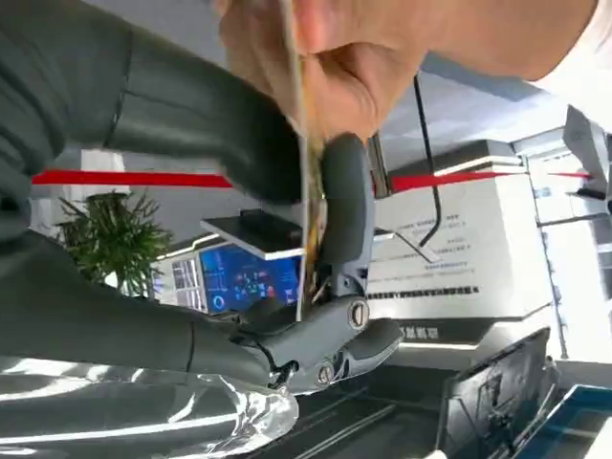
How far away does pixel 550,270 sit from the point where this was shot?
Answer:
479.1 centimetres from the camera.
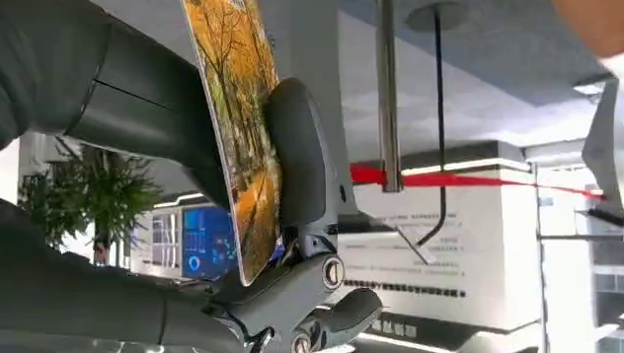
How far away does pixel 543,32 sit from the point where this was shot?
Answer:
240.0 centimetres from the camera.
